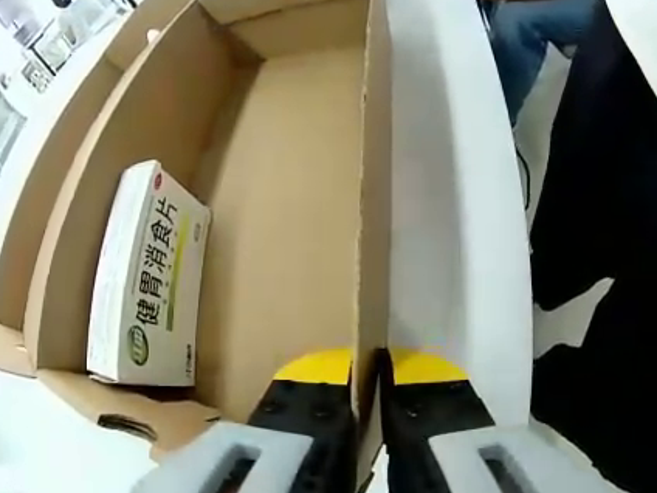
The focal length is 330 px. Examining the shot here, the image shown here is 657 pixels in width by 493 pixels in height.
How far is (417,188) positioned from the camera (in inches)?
7.38

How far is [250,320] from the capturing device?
0.605ft

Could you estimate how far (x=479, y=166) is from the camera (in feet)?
0.59

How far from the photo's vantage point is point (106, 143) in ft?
0.51

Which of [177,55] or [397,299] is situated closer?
[397,299]

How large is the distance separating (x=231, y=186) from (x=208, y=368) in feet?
0.40

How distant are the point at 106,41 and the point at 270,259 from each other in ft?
2.73

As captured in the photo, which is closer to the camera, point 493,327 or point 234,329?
point 493,327

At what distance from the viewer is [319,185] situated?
0.20 m

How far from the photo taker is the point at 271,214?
0.20 metres

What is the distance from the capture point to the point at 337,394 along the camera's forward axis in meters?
0.08

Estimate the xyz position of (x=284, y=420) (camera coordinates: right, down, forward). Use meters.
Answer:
(-0.011, 0.042, 0.071)

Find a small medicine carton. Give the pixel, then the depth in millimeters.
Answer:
[149, 278], 156 millimeters

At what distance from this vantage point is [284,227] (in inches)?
7.82

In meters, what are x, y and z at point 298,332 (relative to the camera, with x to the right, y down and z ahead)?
(-0.017, 0.047, 0.174)

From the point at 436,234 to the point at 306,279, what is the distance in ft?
0.25

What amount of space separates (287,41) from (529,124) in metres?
1.05

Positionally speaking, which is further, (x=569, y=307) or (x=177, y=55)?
(x=569, y=307)
